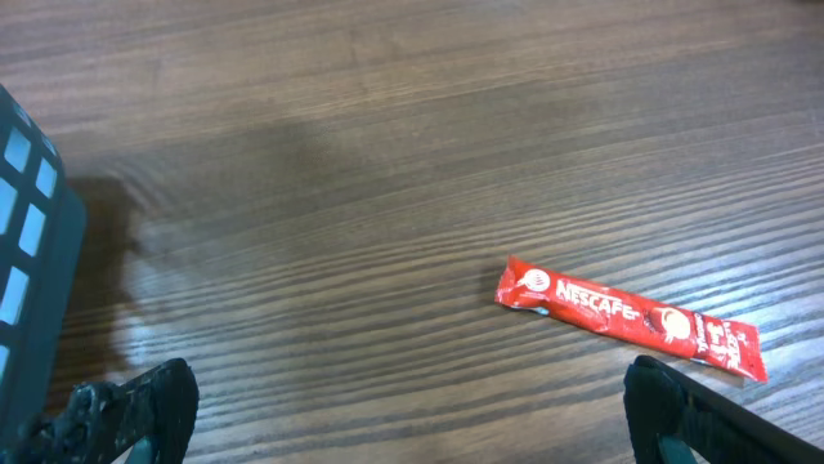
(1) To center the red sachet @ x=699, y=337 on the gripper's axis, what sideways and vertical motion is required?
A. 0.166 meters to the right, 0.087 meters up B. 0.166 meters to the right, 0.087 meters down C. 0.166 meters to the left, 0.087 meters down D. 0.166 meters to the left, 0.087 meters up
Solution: B
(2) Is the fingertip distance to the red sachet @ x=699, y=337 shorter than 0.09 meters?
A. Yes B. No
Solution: B
